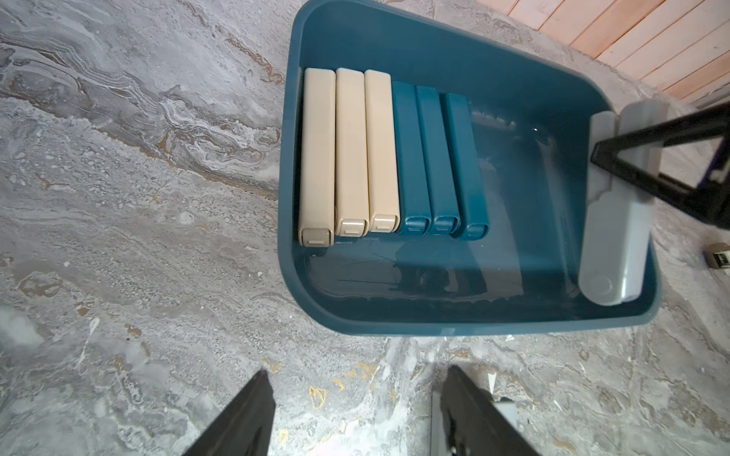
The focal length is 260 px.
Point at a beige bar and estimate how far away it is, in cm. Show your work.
Position in the image: (318, 116)
Edge pixels: (315, 246), (320, 68)
Size in pixels = sqrt((320 - 315)^2 + (246 - 68)^2) = 178 px
Real size ≈ 13.9 cm
Depth = focal length * real size / size in pixels = 260 * 13.9 / 178 = 20.3 cm
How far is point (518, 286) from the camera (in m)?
0.27
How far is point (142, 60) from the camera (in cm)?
21.8
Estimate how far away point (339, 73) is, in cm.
22.5
